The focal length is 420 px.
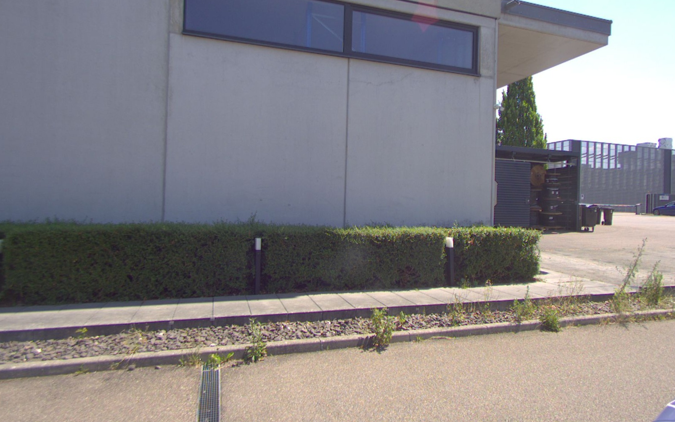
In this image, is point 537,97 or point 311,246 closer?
point 311,246

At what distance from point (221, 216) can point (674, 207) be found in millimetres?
45550

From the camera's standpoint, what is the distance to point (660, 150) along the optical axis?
188 feet

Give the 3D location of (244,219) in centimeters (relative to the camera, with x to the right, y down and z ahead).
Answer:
(-148, 13, 675)

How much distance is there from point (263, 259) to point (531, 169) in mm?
15659

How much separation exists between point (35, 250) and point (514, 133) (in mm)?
23320

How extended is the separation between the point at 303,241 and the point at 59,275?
2.92m

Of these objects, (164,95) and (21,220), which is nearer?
(21,220)

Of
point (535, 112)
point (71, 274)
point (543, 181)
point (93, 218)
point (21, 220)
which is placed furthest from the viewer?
point (535, 112)

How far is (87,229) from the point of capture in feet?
16.5

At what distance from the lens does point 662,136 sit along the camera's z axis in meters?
65.8

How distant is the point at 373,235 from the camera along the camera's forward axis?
19.9ft

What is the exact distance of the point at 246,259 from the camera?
18.4 feet

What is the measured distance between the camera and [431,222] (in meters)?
7.71

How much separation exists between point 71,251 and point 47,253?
0.81ft

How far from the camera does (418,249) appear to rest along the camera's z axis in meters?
6.29

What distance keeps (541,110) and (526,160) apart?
7823mm

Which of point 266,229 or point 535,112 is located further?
point 535,112

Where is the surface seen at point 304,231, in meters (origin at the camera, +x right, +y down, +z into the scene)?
(-0.46, 0.27, 5.76)

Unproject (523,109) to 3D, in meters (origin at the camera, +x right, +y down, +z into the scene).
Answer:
(10.48, -5.49, 23.13)

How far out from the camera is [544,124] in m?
23.6

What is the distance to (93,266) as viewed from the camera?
16.7 feet

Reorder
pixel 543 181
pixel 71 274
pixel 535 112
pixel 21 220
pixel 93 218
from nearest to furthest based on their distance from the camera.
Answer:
pixel 71 274, pixel 21 220, pixel 93 218, pixel 543 181, pixel 535 112
